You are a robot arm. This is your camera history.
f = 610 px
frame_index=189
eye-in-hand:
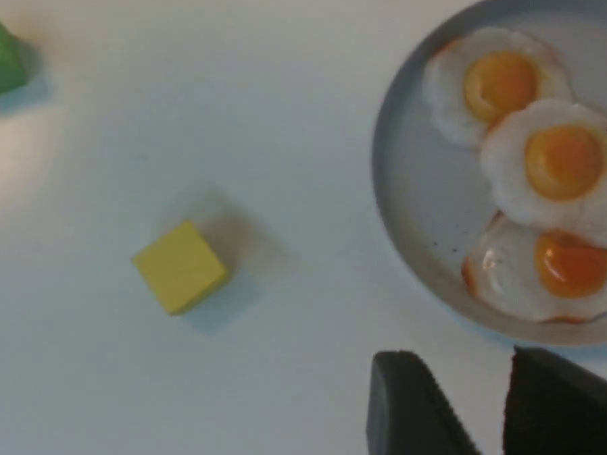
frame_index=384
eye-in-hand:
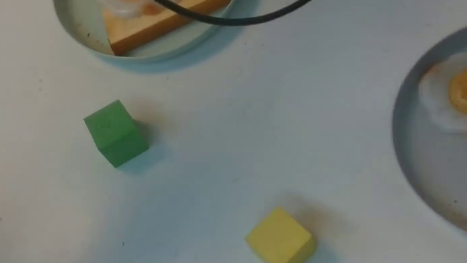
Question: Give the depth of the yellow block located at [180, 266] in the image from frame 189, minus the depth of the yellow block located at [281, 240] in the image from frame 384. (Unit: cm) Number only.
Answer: -12.9

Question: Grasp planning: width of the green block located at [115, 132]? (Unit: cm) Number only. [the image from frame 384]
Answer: 3.7

